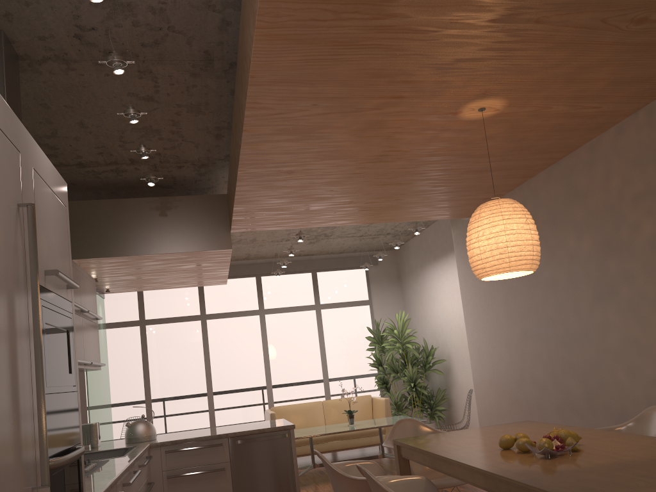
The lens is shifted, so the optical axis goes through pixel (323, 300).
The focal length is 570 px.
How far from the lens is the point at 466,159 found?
431 cm

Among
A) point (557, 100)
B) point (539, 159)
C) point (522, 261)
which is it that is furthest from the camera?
point (539, 159)

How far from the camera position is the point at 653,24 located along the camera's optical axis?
270cm

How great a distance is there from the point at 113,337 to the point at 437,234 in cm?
561

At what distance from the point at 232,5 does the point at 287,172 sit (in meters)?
1.24

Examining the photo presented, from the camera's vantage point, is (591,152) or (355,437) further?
(355,437)

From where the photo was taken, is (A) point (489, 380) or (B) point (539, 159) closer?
(B) point (539, 159)

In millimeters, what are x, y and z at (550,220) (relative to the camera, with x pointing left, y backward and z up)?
(-1909, -4759, 675)

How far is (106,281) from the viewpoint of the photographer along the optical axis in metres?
6.58

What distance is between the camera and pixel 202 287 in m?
9.90

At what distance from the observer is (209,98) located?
4.17 meters

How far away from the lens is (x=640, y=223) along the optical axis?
379cm

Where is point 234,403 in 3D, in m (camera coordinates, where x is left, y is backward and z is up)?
(1.54, -9.74, -1.77)

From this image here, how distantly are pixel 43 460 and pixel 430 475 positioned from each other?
11.0 ft

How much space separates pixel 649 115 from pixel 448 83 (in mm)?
1536

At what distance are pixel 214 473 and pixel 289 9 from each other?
359 cm

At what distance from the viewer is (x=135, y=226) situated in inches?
217

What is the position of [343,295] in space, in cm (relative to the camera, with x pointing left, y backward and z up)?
(-35, -1038, 11)

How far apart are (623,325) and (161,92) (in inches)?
145

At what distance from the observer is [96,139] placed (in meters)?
4.62

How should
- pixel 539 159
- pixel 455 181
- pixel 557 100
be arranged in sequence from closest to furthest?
pixel 557 100 → pixel 539 159 → pixel 455 181

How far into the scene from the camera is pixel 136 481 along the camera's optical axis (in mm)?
3750

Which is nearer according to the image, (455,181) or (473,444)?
(473,444)
